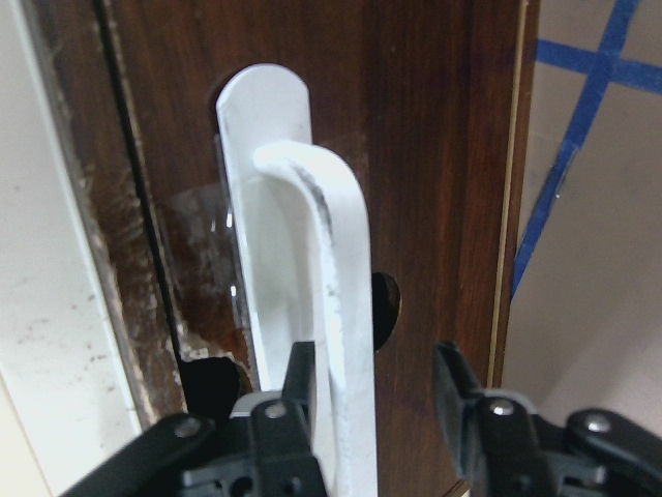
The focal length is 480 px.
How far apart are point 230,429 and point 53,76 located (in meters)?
0.087

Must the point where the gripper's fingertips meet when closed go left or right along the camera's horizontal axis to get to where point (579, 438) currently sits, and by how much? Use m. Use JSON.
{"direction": "right", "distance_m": 0.038}

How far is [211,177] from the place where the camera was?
0.435 ft

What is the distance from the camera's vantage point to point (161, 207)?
12.6 centimetres

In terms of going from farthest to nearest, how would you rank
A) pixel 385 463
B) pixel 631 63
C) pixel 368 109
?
pixel 385 463 → pixel 631 63 → pixel 368 109

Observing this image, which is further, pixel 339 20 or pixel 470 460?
pixel 339 20

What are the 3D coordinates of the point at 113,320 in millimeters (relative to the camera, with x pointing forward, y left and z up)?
(130, 60, -20)

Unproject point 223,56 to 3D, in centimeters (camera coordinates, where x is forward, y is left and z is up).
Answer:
(12.6, 3.0, 5.0)

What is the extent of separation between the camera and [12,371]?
0.391 ft

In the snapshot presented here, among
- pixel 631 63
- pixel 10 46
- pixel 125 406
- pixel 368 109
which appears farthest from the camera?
pixel 631 63

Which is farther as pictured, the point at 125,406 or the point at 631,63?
the point at 631,63

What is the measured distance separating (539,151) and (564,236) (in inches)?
1.75

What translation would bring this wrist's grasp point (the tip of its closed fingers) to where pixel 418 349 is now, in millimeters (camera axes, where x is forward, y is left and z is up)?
(72, -26, -10)

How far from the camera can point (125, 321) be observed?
12.7 centimetres

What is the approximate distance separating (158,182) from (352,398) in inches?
3.18

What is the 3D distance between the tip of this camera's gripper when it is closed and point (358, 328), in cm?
2.9

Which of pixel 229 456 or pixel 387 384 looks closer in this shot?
pixel 229 456

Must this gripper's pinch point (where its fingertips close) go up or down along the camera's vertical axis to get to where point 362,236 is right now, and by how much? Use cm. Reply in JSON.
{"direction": "up", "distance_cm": 4.1}

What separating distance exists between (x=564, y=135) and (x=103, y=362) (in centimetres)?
21.3

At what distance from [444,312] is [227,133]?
0.489 ft

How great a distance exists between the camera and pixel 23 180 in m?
0.109

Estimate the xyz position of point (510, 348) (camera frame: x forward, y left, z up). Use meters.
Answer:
(0.290, -0.103, -0.061)

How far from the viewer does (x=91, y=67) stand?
4.20 inches

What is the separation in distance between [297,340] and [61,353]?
0.068m

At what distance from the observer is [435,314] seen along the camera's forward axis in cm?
23.2

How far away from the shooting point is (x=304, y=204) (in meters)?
0.141

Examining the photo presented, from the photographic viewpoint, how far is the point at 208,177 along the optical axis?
13.2 cm
